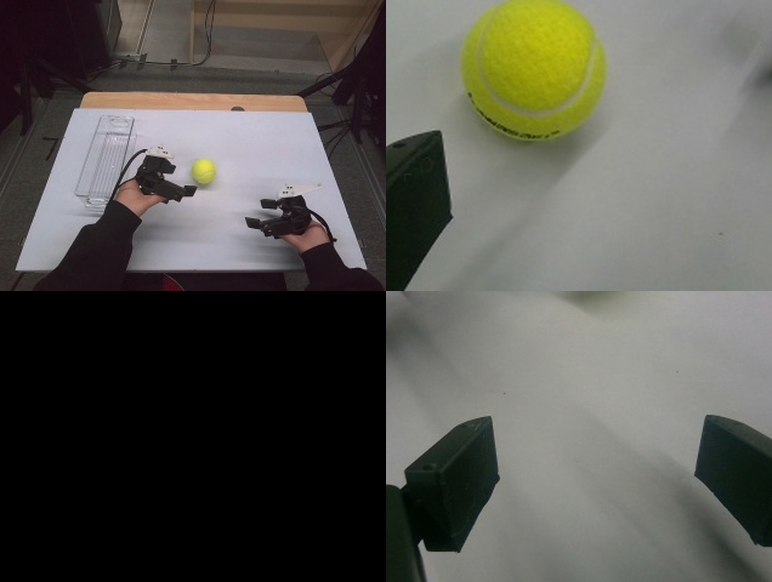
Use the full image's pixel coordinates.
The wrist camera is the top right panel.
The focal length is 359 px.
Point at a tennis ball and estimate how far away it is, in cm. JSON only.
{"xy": [533, 66], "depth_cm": 13.9}
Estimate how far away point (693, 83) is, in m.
0.250
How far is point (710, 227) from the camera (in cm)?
19.8
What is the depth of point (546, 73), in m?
0.140
